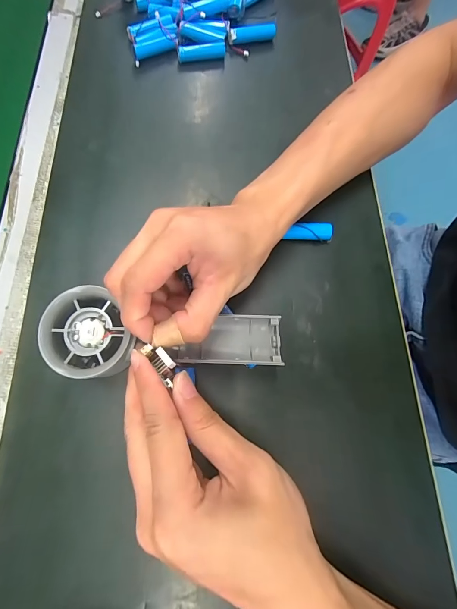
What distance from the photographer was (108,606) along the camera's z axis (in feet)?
0.707

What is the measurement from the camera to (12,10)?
44.2 cm

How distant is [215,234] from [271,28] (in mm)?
300

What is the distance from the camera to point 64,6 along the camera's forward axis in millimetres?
314

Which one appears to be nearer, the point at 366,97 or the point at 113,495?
the point at 113,495

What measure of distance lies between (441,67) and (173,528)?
0.358 meters

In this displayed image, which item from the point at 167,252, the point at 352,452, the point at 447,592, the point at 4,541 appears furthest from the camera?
the point at 352,452

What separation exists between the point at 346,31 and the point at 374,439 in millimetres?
1473

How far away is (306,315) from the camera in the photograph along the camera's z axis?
269mm

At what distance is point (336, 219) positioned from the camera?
286mm

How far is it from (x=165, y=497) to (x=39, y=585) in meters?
0.142

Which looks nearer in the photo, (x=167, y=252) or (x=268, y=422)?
(x=167, y=252)

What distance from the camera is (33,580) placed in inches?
8.27

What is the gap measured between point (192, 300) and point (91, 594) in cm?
19.6

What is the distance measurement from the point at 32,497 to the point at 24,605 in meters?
0.056

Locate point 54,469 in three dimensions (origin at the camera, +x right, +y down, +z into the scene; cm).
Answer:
(-12.4, 11.3, 22.5)

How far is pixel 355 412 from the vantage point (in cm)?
33.1

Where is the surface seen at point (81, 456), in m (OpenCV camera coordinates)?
(-0.107, 0.105, 0.228)

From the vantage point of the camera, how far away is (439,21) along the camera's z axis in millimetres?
1814

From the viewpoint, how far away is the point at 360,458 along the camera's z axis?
12.30 inches

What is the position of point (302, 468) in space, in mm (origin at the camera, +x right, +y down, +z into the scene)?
(62, 142, 315)

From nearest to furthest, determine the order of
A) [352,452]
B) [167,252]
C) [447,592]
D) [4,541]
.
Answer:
[167,252] → [4,541] → [447,592] → [352,452]

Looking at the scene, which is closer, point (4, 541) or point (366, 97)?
point (4, 541)
